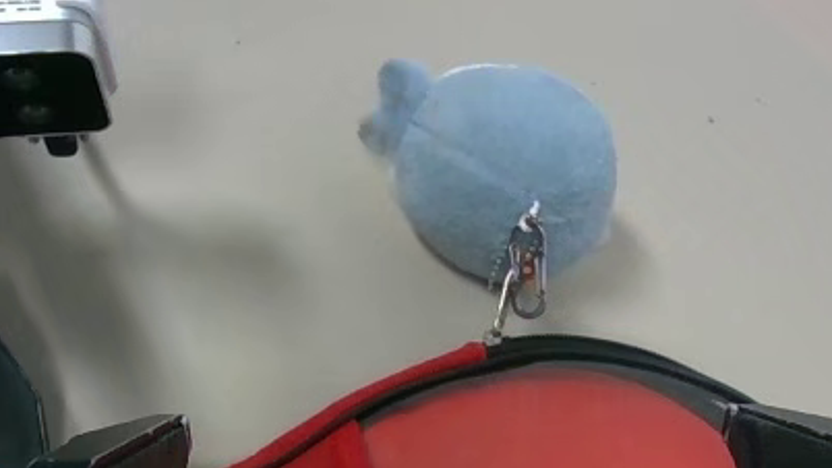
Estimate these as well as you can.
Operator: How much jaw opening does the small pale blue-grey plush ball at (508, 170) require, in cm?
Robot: 7.0
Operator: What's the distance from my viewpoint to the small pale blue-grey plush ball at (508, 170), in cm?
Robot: 24.3
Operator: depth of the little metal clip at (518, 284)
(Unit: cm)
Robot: 25.9
